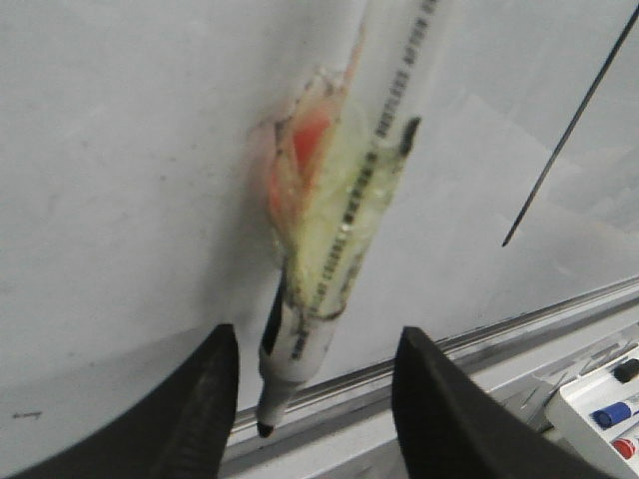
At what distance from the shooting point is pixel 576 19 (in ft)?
0.436

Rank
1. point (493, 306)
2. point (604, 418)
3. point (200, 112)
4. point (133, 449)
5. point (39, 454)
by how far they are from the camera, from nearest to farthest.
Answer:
point (133, 449) → point (200, 112) → point (39, 454) → point (493, 306) → point (604, 418)

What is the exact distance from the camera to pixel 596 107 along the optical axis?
0.545ft

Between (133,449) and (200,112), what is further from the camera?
(200,112)

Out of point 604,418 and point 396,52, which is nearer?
point 396,52

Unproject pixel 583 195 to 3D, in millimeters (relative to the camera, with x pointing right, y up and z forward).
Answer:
(106, 10, 201)

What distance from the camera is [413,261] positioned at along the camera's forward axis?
6.21 inches

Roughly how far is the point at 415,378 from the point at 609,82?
125mm

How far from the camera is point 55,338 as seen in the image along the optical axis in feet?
0.323

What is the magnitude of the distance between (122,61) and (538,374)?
1.023 ft

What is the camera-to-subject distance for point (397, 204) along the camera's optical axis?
135 mm

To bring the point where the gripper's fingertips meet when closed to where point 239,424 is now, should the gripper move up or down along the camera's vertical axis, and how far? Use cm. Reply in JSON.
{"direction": "down", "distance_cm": 3.1}

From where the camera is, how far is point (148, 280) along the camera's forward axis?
10.3 centimetres

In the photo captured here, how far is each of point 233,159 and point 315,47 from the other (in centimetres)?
2.6

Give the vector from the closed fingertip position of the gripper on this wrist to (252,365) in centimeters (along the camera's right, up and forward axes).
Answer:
(-1.9, -0.9, 2.5)

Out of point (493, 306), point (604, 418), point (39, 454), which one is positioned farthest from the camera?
point (604, 418)

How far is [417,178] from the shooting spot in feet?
0.439

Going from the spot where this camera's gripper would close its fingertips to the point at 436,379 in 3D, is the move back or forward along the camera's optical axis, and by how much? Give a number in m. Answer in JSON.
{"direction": "back", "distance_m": 0.028}

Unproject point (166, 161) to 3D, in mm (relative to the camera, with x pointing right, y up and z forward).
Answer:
(-28, 11, 89)

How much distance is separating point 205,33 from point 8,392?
81 mm

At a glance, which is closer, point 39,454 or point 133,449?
point 133,449

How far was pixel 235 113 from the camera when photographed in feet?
0.300

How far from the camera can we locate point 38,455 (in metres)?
0.115

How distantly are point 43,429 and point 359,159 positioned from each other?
0.093 meters

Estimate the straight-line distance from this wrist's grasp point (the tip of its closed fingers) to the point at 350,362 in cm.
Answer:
6.1

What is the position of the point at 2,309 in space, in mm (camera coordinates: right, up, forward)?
(-57, -16, 89)

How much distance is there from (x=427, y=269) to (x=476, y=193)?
1.20 inches
